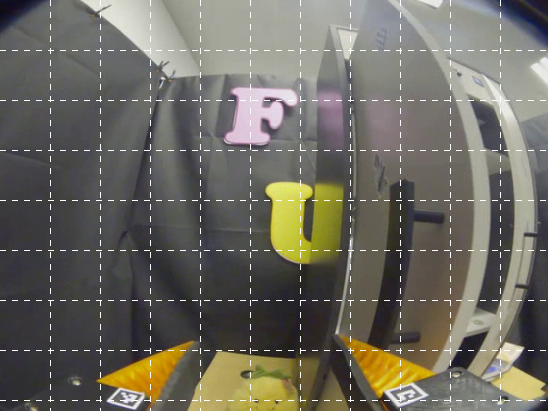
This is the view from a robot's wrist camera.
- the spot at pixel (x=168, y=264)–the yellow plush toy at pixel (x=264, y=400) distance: 694 mm
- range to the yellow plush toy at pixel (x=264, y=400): 373 mm
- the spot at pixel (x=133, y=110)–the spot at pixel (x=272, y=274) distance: 1020 mm
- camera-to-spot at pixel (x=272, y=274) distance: 914 mm
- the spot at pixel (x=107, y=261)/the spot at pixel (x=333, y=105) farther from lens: The spot at pixel (x=107, y=261)
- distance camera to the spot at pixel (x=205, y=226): 937 mm
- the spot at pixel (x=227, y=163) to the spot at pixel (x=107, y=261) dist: 658 mm
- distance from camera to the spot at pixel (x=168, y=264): 881 mm
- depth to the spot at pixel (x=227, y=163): 990 mm
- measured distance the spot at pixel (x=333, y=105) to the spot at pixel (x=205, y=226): 706 mm
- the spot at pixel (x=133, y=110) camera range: 878 mm
